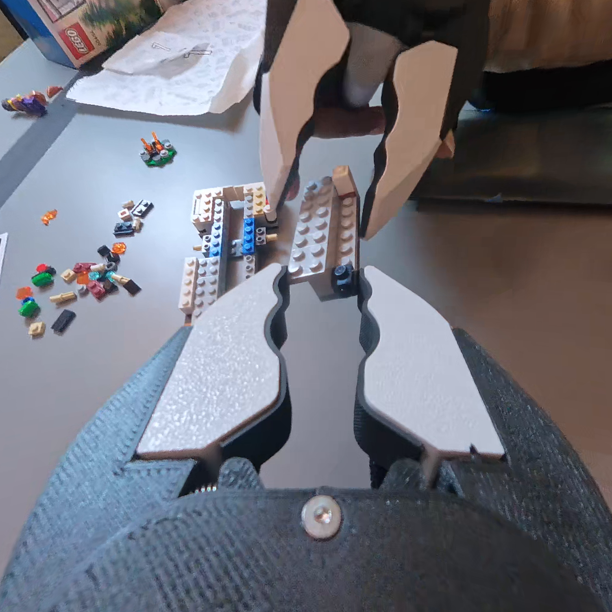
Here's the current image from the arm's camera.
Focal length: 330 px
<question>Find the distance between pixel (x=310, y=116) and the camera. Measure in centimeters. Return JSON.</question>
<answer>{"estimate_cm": 14}</answer>
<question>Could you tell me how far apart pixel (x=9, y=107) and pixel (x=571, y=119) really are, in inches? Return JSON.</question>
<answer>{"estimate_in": 23}</answer>
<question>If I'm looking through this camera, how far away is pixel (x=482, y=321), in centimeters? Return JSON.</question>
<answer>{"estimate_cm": 20}</answer>
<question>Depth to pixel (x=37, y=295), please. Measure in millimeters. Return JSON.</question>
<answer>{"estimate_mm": 266}</answer>
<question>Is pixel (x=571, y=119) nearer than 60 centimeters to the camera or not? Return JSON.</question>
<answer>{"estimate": true}</answer>
